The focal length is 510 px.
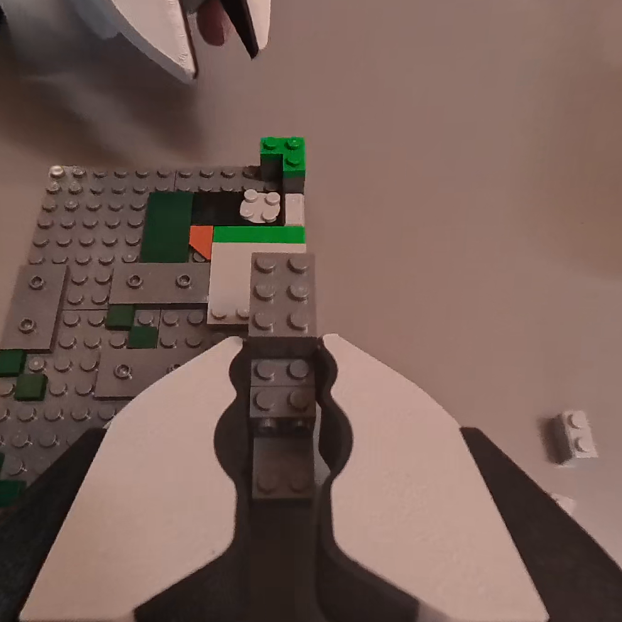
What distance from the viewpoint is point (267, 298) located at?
119 mm

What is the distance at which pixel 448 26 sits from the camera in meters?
0.30

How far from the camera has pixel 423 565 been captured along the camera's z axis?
6.7cm

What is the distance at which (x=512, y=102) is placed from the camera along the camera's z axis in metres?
0.27

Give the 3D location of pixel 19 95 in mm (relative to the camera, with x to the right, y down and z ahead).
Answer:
(-147, -105, 262)

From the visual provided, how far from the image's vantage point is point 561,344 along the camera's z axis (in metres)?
0.20

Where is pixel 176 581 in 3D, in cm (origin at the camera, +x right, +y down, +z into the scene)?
(-1.8, 3.6, 6.2)

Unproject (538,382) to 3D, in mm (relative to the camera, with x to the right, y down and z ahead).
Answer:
(82, 28, 187)

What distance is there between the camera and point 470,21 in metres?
0.30

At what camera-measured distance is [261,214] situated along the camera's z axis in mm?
183

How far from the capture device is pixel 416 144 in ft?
0.82

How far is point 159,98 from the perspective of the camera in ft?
0.86
